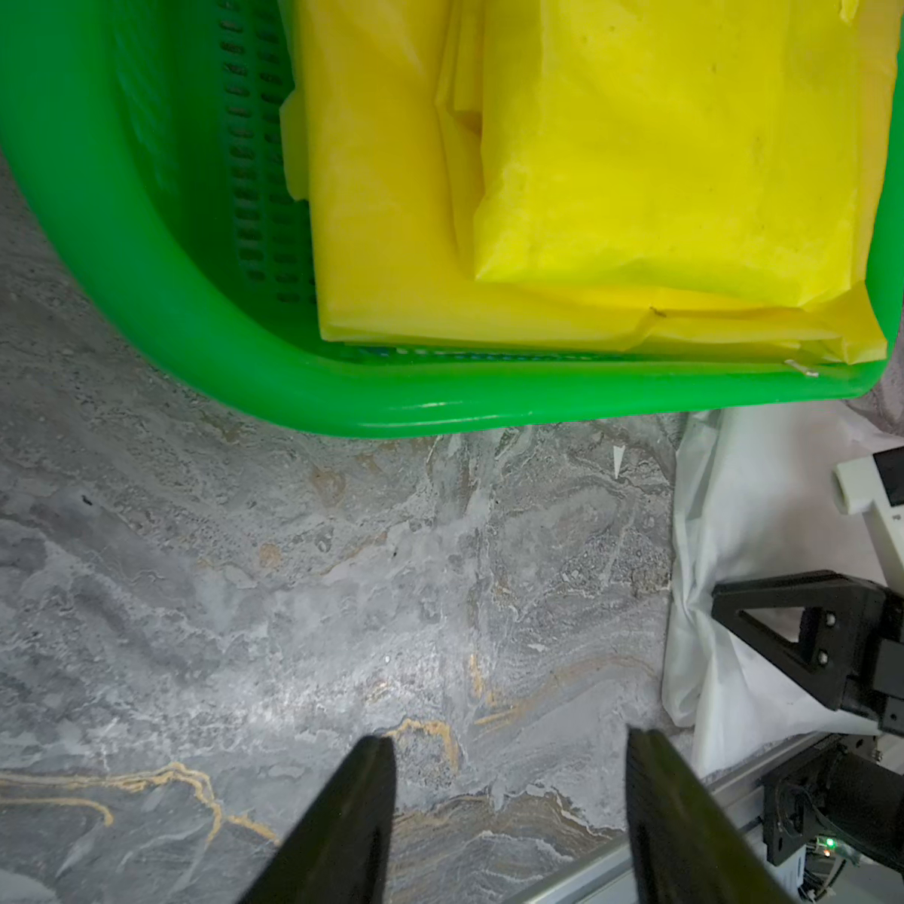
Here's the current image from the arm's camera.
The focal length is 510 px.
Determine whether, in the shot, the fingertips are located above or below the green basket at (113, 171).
Below.

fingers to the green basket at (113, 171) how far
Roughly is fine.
12 centimetres.

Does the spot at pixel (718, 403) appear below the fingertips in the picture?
No.

